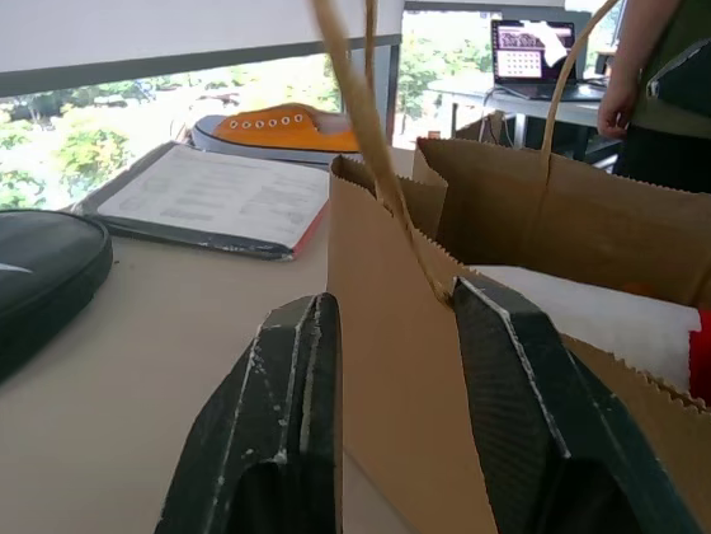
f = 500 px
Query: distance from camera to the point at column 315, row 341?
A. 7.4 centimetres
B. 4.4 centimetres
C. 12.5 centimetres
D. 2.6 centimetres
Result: A
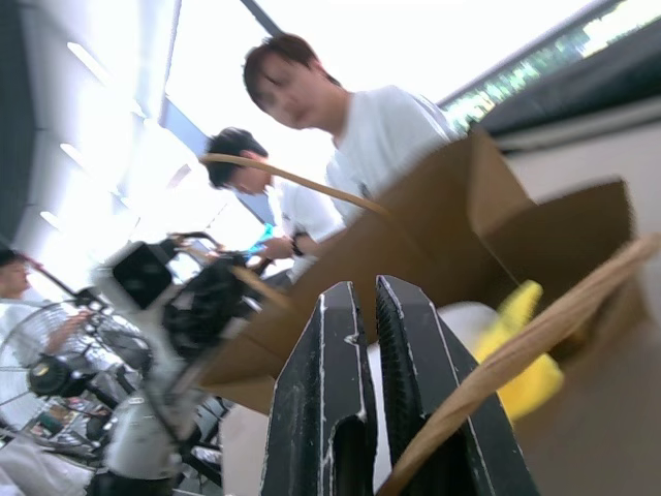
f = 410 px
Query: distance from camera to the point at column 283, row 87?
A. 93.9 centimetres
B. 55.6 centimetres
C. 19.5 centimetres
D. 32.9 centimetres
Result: A
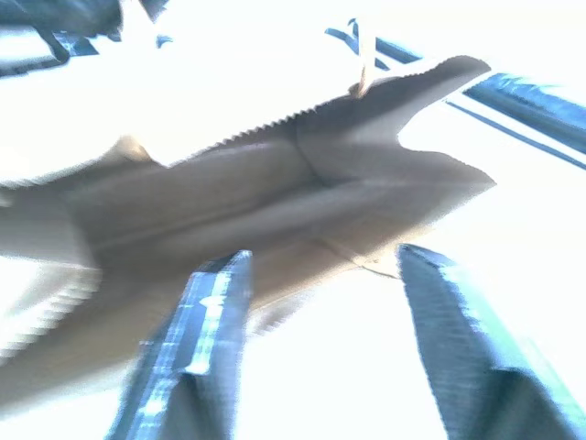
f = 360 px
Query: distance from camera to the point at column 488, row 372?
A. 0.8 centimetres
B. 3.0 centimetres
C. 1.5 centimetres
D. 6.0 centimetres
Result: D
